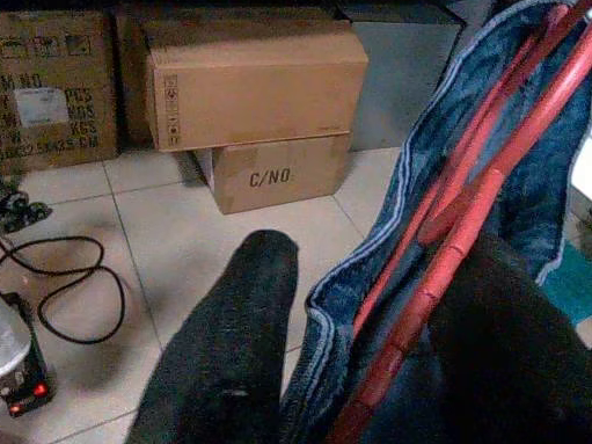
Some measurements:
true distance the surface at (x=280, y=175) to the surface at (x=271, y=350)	105 centimeters
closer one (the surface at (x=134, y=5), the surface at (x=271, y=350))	the surface at (x=271, y=350)
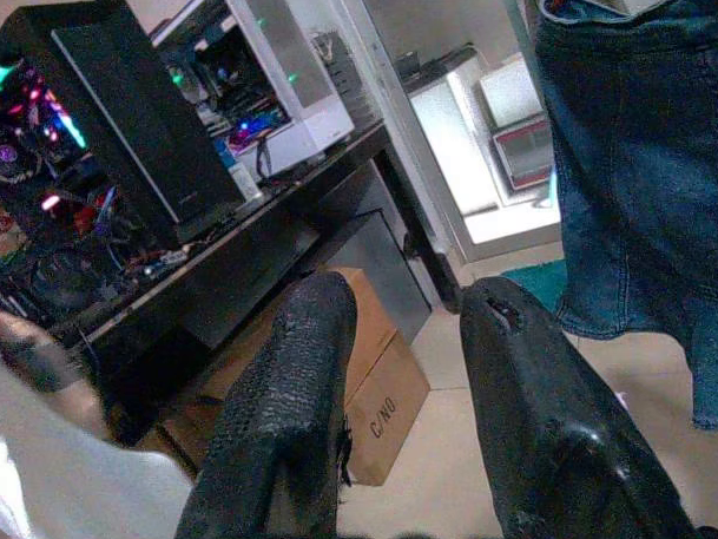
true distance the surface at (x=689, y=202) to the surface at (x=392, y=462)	95 centimeters
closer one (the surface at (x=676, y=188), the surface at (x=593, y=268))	the surface at (x=676, y=188)
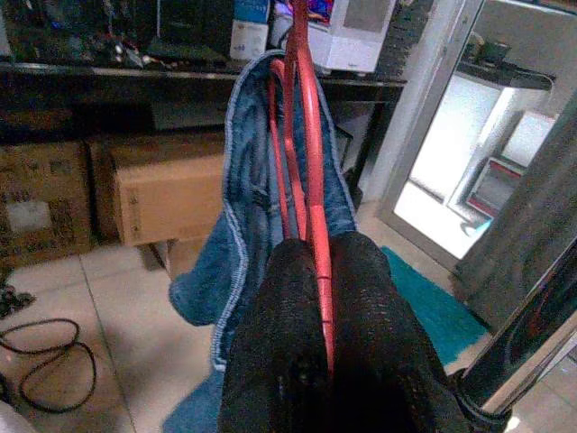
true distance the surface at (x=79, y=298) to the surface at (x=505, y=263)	126 centimeters
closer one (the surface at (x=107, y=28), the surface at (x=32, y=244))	the surface at (x=107, y=28)
